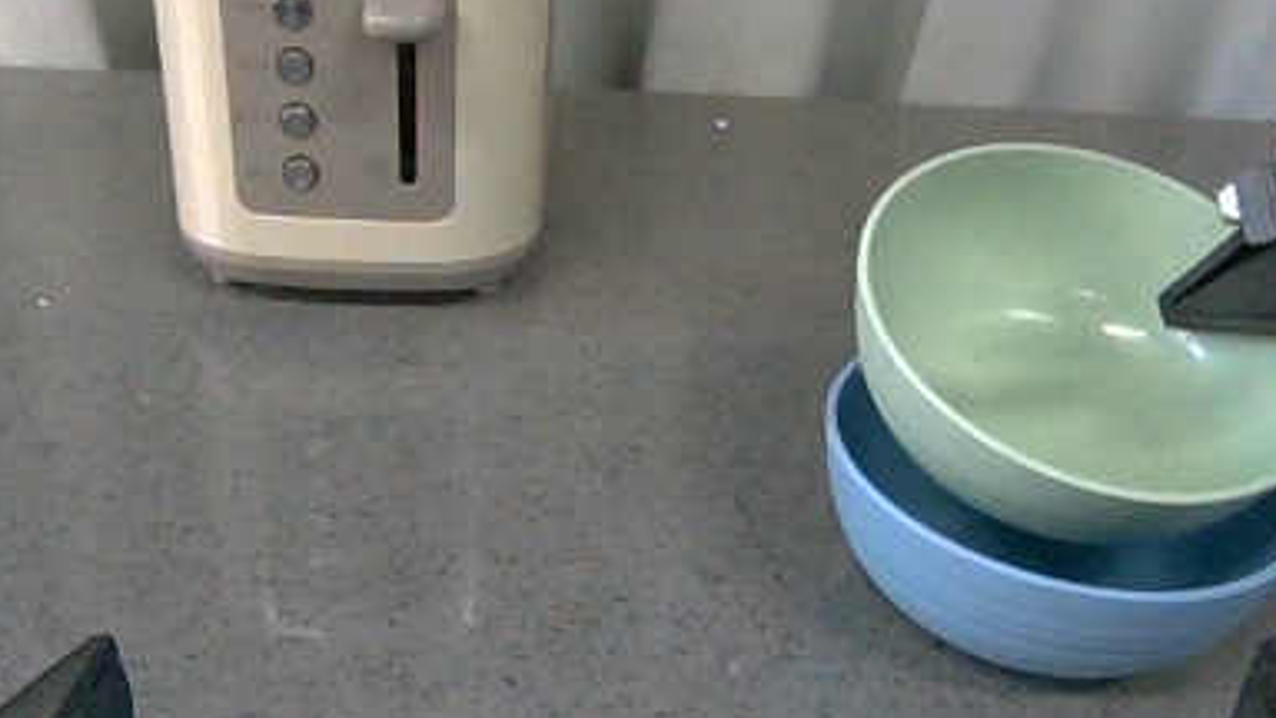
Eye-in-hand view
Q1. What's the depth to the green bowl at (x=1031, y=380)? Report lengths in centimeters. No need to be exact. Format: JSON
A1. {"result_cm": 43}

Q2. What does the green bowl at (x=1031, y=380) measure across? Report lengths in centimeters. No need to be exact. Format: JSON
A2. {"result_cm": 13}

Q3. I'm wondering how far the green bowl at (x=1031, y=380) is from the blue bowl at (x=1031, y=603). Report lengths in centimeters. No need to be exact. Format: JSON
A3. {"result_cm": 12}

